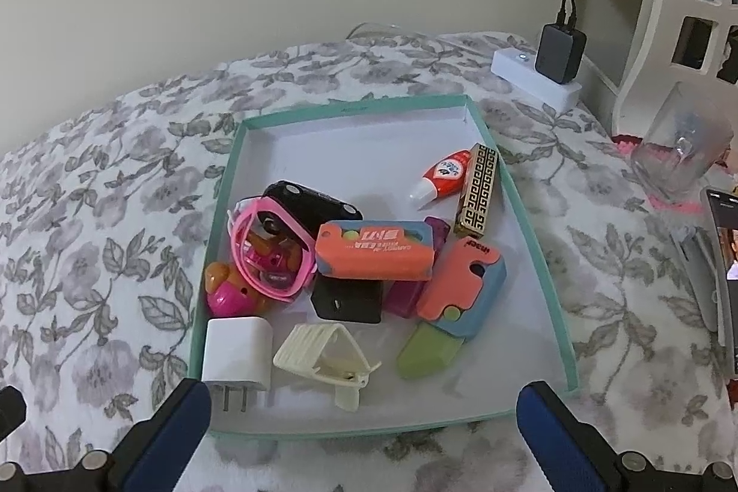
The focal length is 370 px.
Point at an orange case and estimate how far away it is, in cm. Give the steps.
Position in the image: (375, 250)
Edges: (315, 253), (435, 249)
Size in pixels = √((435 - 315)² + (253 - 249)²) = 120 px
Real size ≈ 7.0 cm
Depth = focal length × real size / size in pixels = 370 × 7.0 / 120 = 21.6 cm
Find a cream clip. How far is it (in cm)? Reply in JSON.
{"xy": [321, 358], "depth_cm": 18.3}
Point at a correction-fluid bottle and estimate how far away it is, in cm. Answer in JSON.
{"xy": [442, 175], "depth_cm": 28.3}
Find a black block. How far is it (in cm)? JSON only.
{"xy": [345, 301], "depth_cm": 22.7}
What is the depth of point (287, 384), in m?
0.229
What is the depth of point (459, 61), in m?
0.429
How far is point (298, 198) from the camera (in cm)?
23.6
